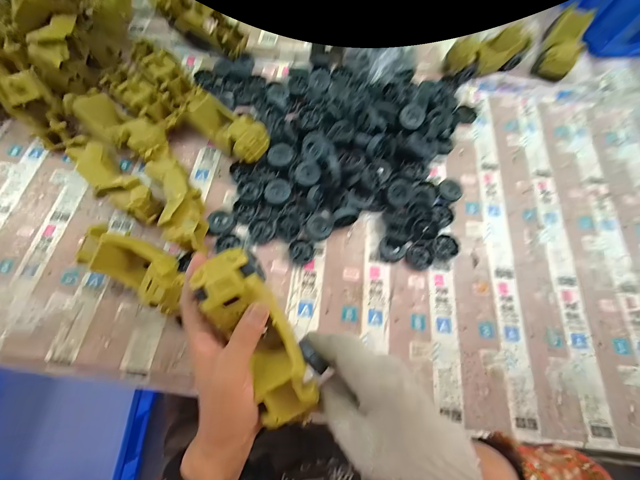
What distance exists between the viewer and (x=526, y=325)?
0.37 meters

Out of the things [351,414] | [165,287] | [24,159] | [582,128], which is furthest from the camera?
[582,128]

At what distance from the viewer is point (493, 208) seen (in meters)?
0.44

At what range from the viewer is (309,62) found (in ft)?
1.69

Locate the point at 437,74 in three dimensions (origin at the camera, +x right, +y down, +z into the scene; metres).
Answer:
(0.233, -0.329, 0.532)

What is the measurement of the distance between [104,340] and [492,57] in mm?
782

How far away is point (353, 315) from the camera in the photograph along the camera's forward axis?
0.36 m

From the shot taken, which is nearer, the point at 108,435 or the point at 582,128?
the point at 582,128

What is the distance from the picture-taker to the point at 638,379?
1.140 feet

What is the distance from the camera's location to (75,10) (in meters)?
0.41

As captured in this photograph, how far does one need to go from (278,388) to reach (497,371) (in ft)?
0.97

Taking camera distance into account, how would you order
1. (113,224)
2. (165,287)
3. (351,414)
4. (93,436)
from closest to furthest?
(351,414) < (165,287) < (113,224) < (93,436)

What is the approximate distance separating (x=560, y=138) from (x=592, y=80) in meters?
0.18

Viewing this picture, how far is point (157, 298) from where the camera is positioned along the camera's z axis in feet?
1.03

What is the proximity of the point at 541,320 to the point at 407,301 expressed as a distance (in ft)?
0.62

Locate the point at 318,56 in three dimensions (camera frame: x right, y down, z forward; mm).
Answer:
(-3, -355, 518)

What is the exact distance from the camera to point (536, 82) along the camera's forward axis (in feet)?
1.78

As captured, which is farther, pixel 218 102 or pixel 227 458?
pixel 218 102

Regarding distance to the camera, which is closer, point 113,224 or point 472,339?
point 472,339

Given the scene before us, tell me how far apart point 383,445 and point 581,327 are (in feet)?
1.18

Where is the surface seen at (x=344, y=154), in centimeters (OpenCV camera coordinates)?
(3.8, -13.1, 41.2)

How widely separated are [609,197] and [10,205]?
0.96 meters

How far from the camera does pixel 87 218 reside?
16.02 inches
